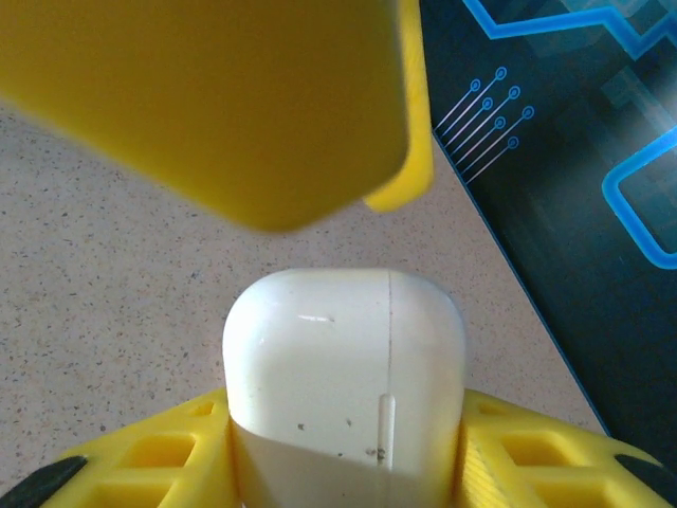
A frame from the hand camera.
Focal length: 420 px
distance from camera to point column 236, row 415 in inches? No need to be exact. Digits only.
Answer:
3
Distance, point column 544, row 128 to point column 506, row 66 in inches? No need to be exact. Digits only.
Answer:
4
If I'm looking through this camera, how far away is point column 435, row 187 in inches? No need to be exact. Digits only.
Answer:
23
